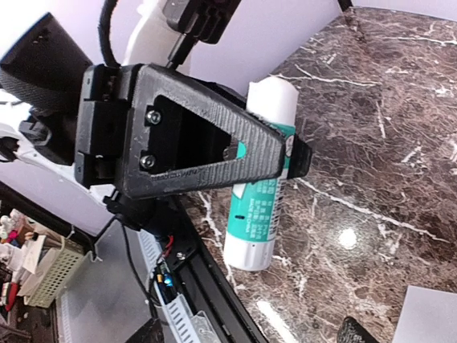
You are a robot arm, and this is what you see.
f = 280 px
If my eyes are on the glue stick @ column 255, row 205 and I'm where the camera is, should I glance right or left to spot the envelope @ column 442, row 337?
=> right
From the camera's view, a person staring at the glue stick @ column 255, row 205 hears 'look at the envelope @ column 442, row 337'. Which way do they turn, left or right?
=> right
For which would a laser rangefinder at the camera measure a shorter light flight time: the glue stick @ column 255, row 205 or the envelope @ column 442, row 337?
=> the glue stick
